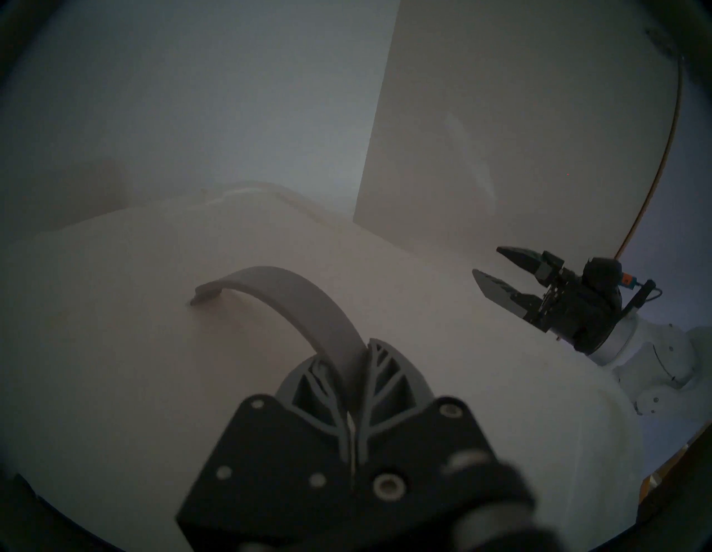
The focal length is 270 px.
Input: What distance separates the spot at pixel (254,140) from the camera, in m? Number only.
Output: 0.390
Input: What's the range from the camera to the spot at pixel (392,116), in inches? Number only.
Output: 21.2
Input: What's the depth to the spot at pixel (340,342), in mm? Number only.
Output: 114
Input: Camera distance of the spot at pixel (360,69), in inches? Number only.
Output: 18.3
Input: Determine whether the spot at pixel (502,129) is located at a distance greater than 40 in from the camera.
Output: No
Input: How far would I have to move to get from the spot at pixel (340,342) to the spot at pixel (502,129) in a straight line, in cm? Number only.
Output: 48.6
